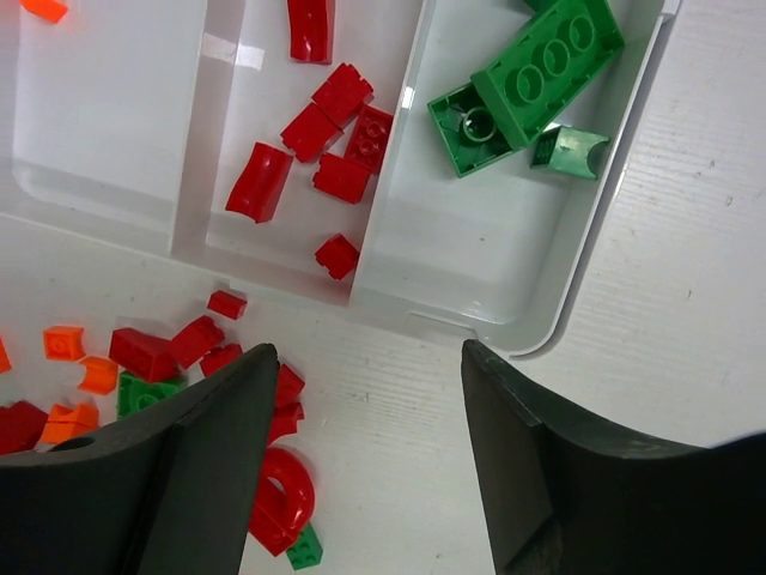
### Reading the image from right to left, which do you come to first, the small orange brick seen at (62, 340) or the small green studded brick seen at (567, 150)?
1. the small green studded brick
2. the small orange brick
1

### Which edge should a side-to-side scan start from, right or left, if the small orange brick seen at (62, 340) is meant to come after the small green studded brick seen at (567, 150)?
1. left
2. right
2

